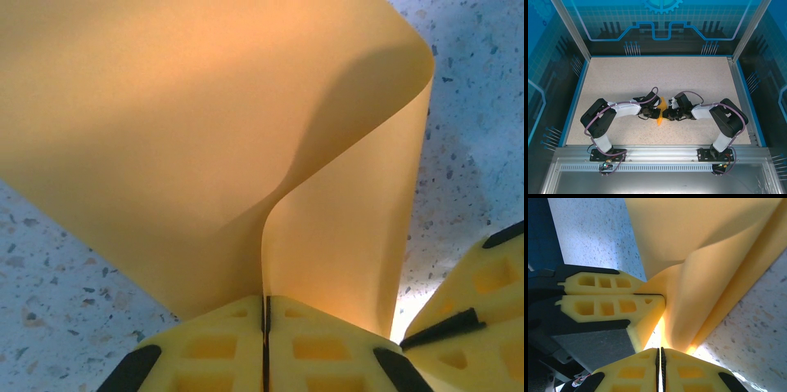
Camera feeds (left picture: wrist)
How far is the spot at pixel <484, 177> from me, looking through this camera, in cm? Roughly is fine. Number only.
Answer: 11
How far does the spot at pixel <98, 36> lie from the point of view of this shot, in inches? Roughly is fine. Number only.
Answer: 3
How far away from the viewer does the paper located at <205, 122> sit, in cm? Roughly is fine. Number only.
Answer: 8
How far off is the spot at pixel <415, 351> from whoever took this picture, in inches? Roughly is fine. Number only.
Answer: 3
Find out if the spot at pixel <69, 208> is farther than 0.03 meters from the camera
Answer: yep
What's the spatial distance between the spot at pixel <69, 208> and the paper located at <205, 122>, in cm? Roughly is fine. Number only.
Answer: 4
